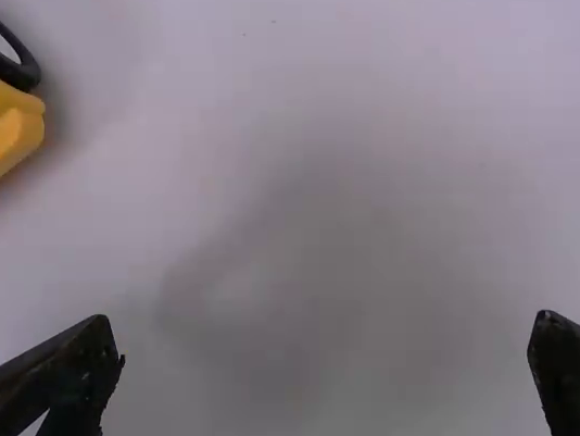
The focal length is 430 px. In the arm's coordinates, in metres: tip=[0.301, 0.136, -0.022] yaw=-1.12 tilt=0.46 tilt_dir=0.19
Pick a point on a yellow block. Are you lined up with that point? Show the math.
Yellow block: at (7, 115)
Spot straight below the gripper: (315, 311)
Error right in the picture ≈ -0.062 m
Error up in the picture ≈ 0.049 m
Picture right, in the arm's axes = (cos(yaw), sin(yaw)) = (cos(-1.12), sin(-1.12)) = (0.436, -0.900)
Picture up, in the arm's axes = (-sin(yaw), cos(yaw)) = (0.900, 0.436)
Move = error right · picture right + error up · picture up = -0.062 · (0.436, -0.900) + 0.049 · (0.900, 0.436) = (0.017, 0.077) m
Target = tip + move = (0.301, 0.136) + (0.017, 0.077) = (0.318, 0.213) m
Distance to move = √(0.017² + 0.077²) = 0.079 m
Lined up (within 0.02 m)? 0.079 ≥ 0.02, so no
